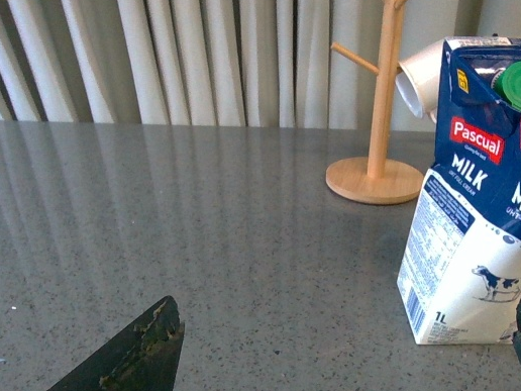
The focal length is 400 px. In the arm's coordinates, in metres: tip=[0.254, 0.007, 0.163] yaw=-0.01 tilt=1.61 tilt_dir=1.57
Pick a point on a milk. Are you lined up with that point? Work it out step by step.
Milk: pixel (487, 202)
Spot straight below the gripper: below the picture
Error right in the picture ≈ 0.097 m
Error up in the picture ≈ 0.128 m
Picture right, in the arm's axes = (cos(yaw), sin(yaw)) = (cos(-0.01), sin(-0.01)) = (1.000, -0.010)
Picture up, in the arm's axes = (-sin(yaw), cos(yaw)) = (0.010, 1.000)
Move = error right × picture right + error up × picture up = 0.097 × (1.000, -0.010) + 0.128 × (0.010, 1.000) = (0.098, 0.127) m
Goal = tip + move = (0.254, 0.007) + (0.098, 0.127) = (0.352, 0.134) m
Distance to move = √(0.098² + 0.127²) = 0.160 m
Lined up (within 0.02 m)? 0.160 ≥ 0.02, so no
